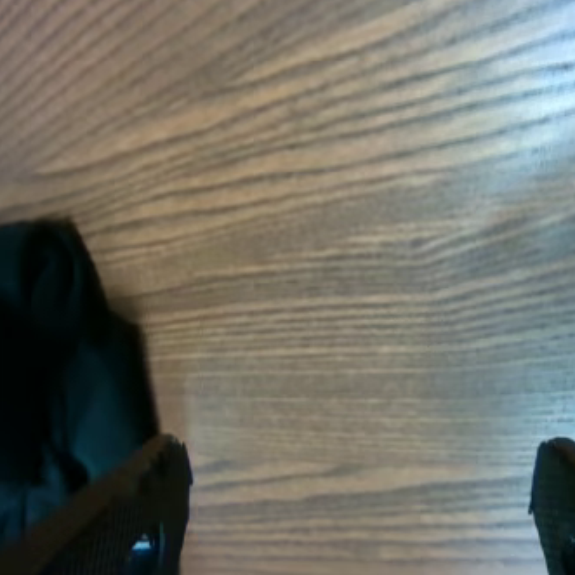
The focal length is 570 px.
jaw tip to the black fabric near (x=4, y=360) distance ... 25.5 cm
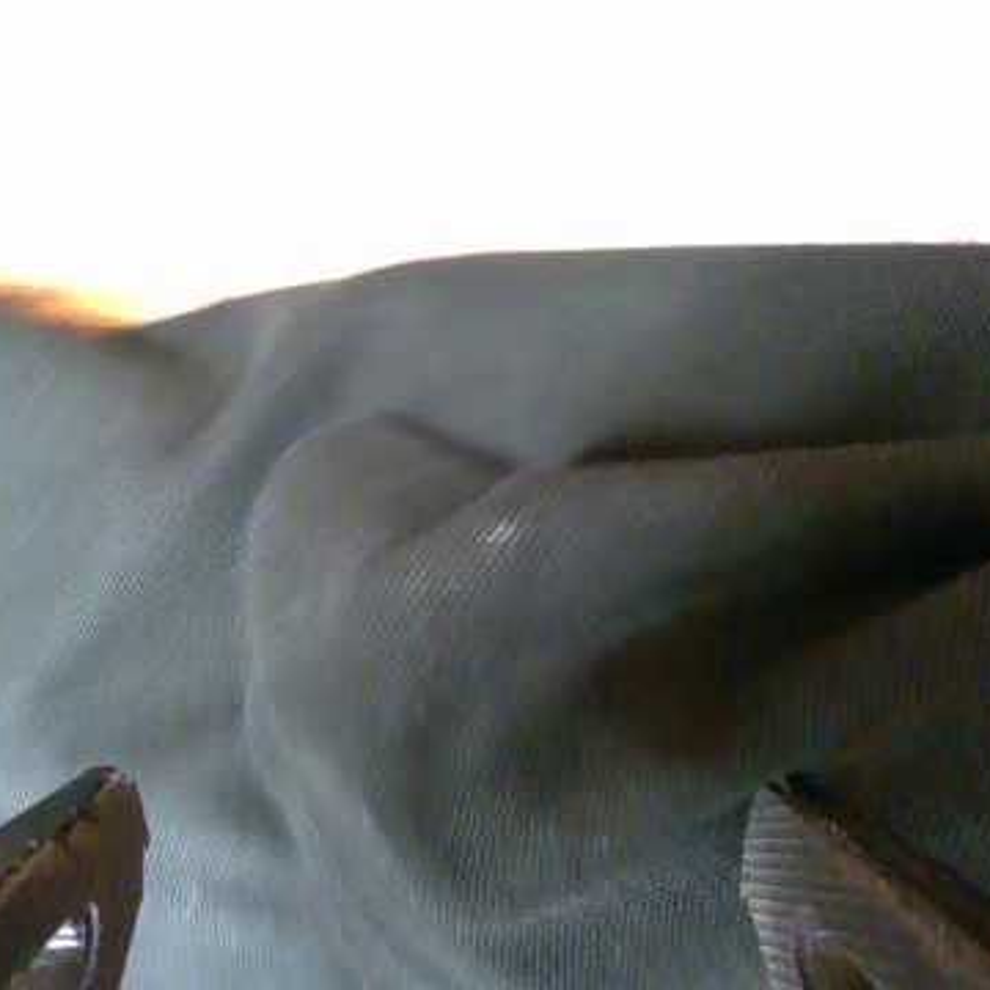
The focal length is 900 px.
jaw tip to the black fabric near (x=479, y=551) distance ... 3.0 cm
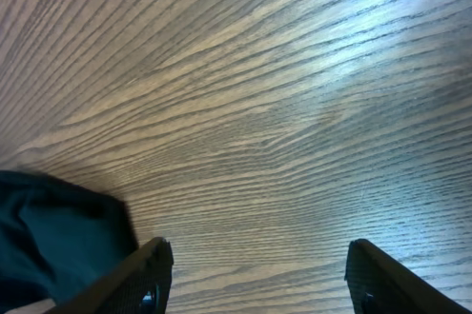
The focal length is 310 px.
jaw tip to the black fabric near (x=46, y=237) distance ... 30.0 cm
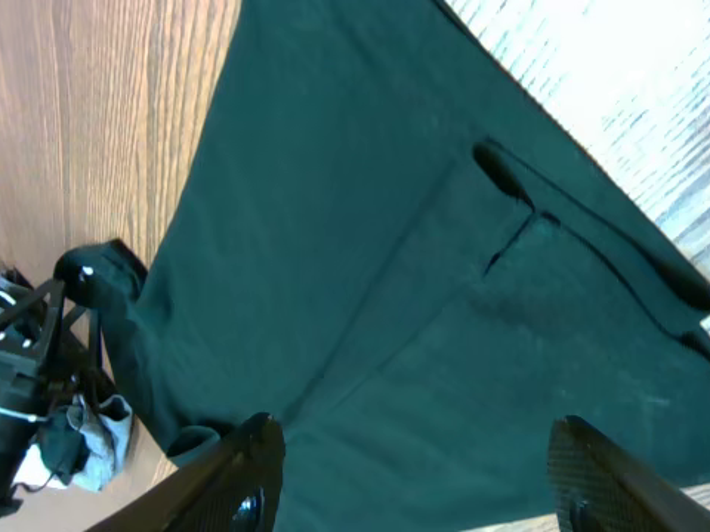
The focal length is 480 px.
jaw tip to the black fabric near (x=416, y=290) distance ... 17.2 cm
